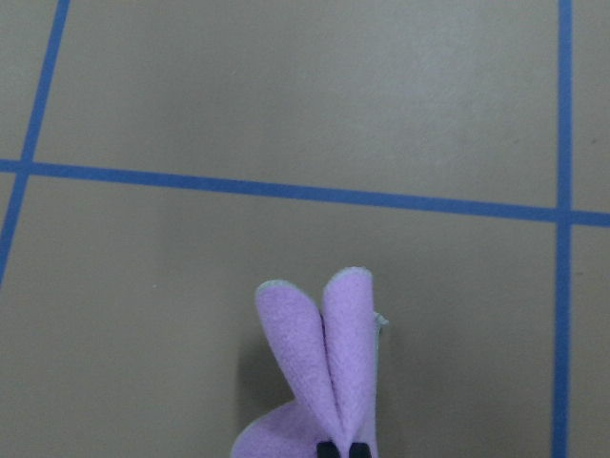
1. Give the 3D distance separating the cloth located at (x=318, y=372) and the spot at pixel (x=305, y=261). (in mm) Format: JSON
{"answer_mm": 131}
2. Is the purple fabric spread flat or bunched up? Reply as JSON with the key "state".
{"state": "bunched up"}
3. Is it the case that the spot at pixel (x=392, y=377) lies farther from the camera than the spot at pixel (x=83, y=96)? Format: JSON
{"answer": false}
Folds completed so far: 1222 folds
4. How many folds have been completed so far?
1222 folds
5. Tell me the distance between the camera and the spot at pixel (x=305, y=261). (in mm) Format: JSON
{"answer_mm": 304}
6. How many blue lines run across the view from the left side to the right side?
Just one
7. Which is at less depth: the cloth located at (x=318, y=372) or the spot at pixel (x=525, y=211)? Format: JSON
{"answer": "cloth located at (x=318, y=372)"}
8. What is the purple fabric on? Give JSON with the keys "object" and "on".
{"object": "purple fabric", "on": "grey surface"}
